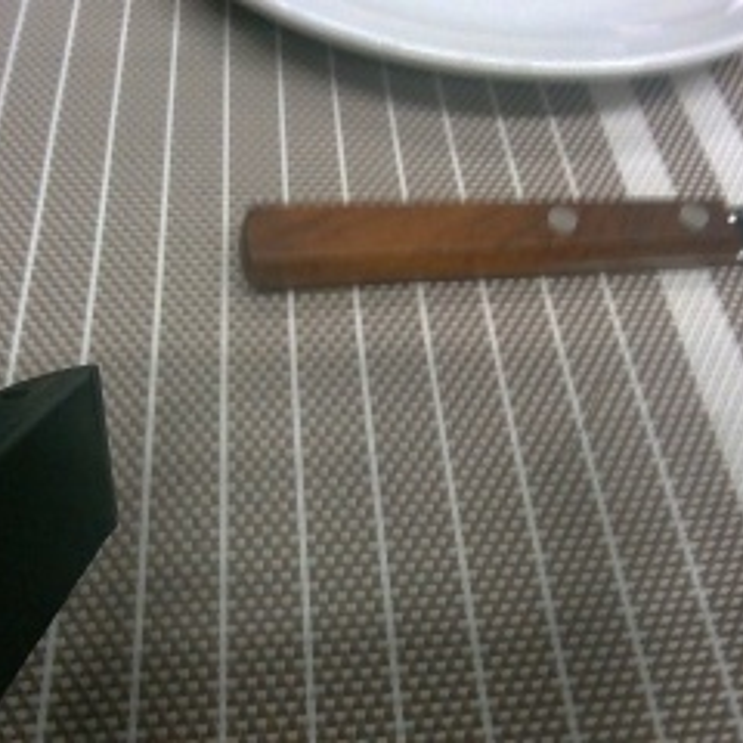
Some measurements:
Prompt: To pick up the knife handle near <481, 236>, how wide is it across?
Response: 1.4 centimeters

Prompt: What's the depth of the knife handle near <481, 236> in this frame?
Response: 13.1 centimeters

